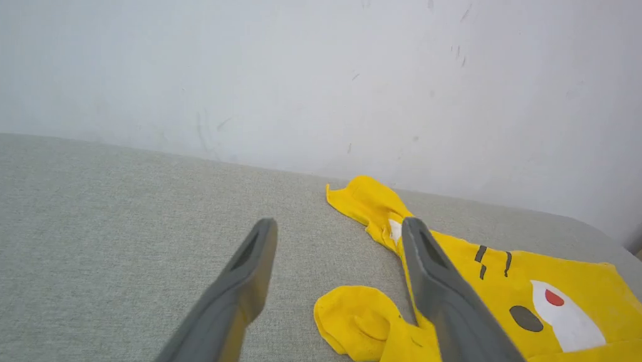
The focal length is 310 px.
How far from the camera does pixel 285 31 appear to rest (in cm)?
47.3

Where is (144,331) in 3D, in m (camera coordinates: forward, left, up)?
(0.204, 0.111, -0.095)

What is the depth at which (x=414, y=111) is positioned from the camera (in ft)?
1.853

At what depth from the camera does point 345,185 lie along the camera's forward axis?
1.431 ft

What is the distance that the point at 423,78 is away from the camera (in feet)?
1.745

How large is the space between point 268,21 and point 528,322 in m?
0.496

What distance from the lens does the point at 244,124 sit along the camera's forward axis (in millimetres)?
545

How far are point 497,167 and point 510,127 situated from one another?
94 millimetres

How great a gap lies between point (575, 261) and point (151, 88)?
2.159ft

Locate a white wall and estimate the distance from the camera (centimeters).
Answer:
(352,59), 50.4 centimeters

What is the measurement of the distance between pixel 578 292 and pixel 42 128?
79.0 centimetres

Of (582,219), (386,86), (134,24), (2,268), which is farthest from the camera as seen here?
(582,219)

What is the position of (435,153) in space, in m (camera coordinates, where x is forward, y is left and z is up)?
(0.618, -0.234, 0.057)

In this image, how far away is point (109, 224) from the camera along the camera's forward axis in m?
0.279

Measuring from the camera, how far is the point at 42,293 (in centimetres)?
21.3

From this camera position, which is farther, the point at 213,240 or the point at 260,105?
the point at 260,105

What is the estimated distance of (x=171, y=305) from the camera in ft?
0.730

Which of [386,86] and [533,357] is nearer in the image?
[533,357]
